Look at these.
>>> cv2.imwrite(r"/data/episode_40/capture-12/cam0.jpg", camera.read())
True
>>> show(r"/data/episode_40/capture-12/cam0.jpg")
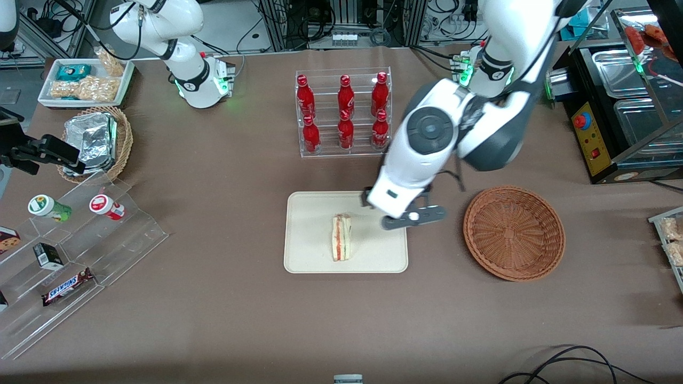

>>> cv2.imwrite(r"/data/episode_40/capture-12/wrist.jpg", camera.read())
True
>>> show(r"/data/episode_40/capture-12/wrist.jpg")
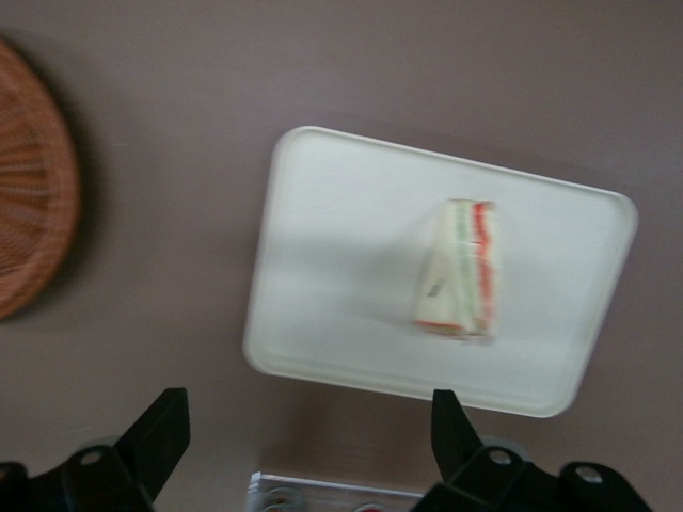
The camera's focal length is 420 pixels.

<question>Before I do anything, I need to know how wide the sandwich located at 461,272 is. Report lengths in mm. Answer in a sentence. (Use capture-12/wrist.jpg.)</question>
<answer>The true width of the sandwich located at 461,272 is 74 mm.</answer>
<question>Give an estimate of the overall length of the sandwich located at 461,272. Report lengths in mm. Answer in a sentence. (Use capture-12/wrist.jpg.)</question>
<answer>The physical length of the sandwich located at 461,272 comes to roughly 145 mm.</answer>
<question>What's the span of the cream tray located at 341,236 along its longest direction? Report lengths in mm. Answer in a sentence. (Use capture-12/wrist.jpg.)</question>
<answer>The span of the cream tray located at 341,236 along its longest direction is 387 mm.</answer>
